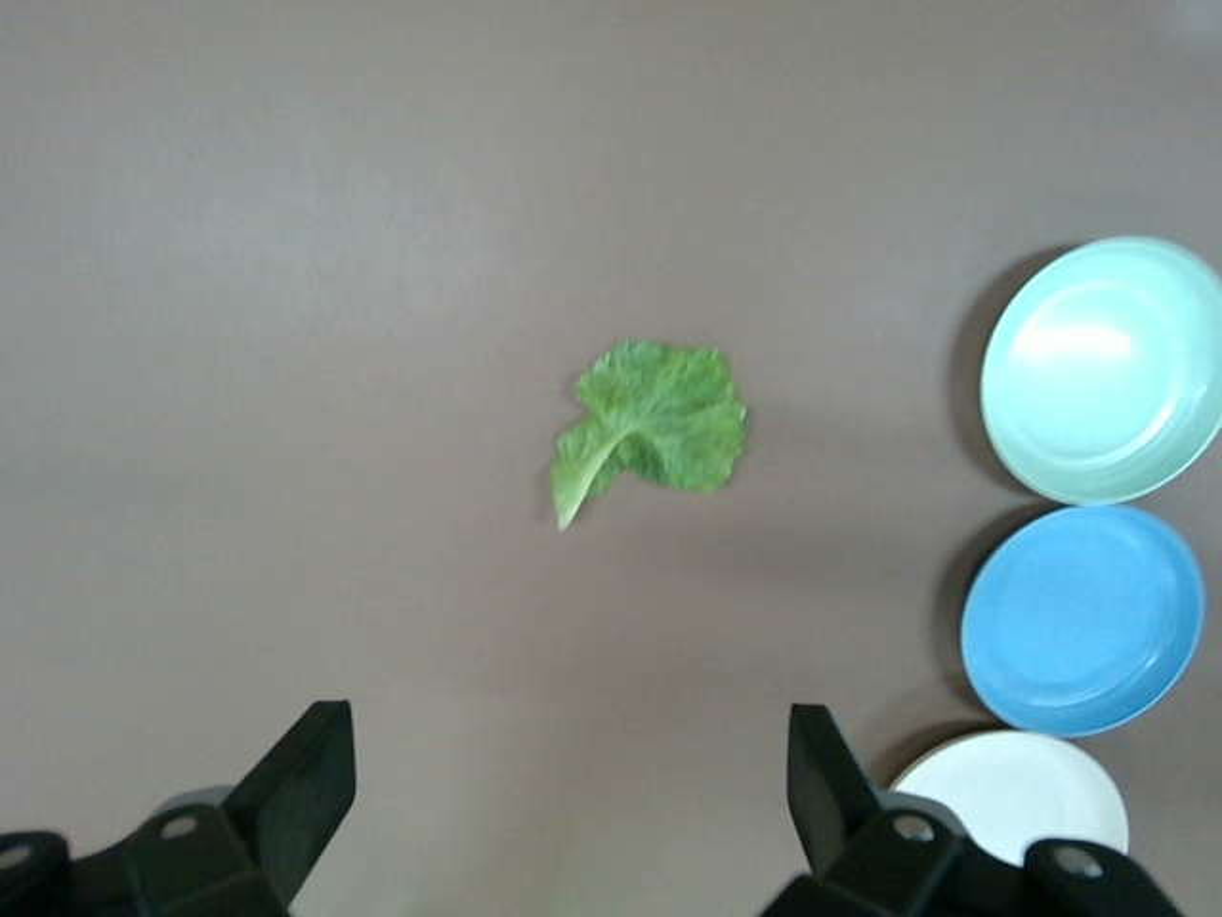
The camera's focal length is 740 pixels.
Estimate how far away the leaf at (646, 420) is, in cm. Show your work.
Actual span ≈ 14.3 cm
Edge pixels: (556, 444), (737, 398)
Span in pixels = sqrt((737 - 556)^2 + (444 - 398)^2) = 187 px
Depth = focal length * actual span / span in pixels = 740 * 14.3 / 187 = 56.6 cm
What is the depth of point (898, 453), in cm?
58.6
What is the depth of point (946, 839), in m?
0.102
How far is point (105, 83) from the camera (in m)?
0.511
